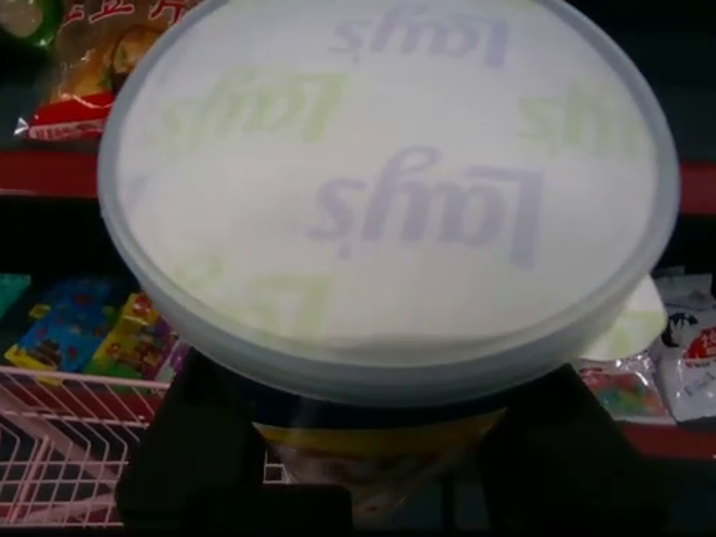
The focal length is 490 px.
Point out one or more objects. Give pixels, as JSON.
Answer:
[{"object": "white-lidded can", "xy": [387, 194]}]

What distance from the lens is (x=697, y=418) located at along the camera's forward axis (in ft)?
2.273

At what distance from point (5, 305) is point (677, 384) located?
106.1cm

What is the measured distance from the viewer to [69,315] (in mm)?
754

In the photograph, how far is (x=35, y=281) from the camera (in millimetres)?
835

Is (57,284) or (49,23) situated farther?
(57,284)

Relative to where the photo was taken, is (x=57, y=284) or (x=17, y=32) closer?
(x=17, y=32)

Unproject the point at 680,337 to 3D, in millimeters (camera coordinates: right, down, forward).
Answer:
(470, 102, 741)

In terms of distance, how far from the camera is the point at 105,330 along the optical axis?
2.441 feet

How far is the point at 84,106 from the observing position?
408 mm

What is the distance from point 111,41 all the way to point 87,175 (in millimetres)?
124

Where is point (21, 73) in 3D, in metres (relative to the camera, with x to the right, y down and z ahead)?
(-0.387, -0.224, 0.533)

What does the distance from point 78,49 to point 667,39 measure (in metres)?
0.637

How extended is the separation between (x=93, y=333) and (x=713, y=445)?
90.9 centimetres

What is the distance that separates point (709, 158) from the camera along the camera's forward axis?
39.5 cm

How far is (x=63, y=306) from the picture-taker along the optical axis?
76.6 centimetres

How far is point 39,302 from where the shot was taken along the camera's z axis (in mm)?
786
